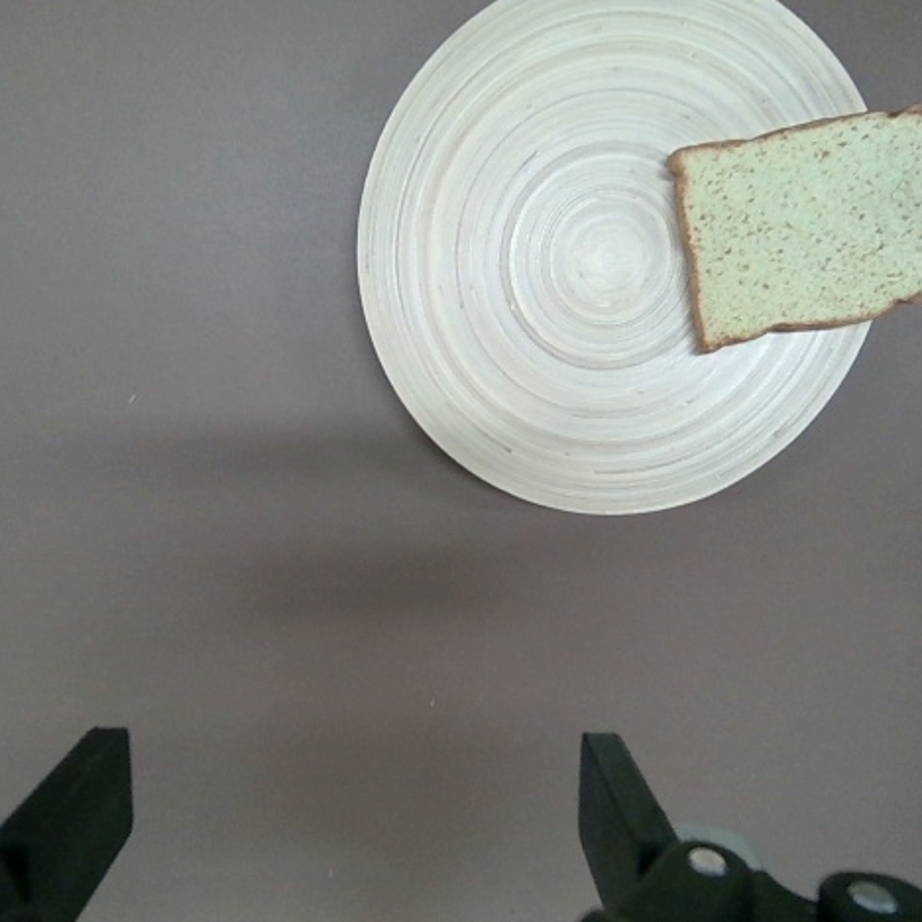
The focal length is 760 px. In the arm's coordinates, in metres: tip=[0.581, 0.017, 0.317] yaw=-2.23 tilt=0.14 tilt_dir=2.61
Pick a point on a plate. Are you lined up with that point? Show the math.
Plate: at (521, 258)
Where the gripper would land: (381, 441)
Offset right in the image ≈ 0.087 m
Offset up in the image ≈ 0.110 m
Image right, in the arm's axes = (cos(yaw), sin(yaw)) = (cos(-2.23), sin(-2.23)) = (-0.612, -0.790)
Image up, in the arm's axes = (-sin(yaw), cos(yaw)) = (0.790, -0.612)
Move = offset right × image right + offset up × image up = 0.087 × (-0.612, -0.790) + 0.110 × (0.790, -0.612) = (0.034, -0.136) m
Target = tip + move = (0.581, 0.017) + (0.034, -0.136) = (0.615, -0.119) m
Length of the move = √(0.034² + (-0.136)²) = 0.140 m
Lined up (within 0.02 m)? 0.140 ≥ 0.02, so no
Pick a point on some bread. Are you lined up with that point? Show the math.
Bread: at (818, 225)
Where the gripper would land: (381, 441)
Offset right in the image ≈ 0.242 m
Offset up in the image ≈ 0.125 m
Image right, in the arm's axes = (cos(yaw), sin(yaw)) = (cos(-2.23), sin(-2.23)) = (-0.612, -0.790)
Image up, in the arm's axes = (-sin(yaw), cos(yaw)) = (0.790, -0.612)
Move = offset right × image right + offset up × image up = 0.242 × (-0.612, -0.790) + 0.125 × (0.790, -0.612) = (-0.049, -0.268) m
Target = tip + move = (0.581, 0.017) + (-0.049, -0.268) = (0.532, -0.251) m
Length of the move = √((-0.049)² + (-0.268)²) = 0.272 m
Lined up (within 0.02 m)? 0.272 ≥ 0.02, so no
